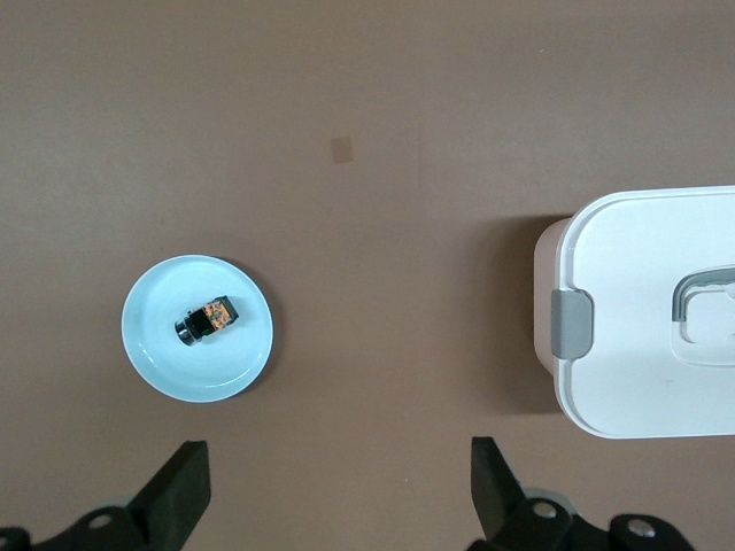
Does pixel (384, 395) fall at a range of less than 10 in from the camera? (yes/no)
No
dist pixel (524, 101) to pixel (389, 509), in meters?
0.548 m
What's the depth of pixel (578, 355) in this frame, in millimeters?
407 mm
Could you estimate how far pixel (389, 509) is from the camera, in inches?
23.4 in
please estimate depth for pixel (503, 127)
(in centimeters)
53.3 cm
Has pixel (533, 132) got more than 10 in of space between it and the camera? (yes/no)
Yes
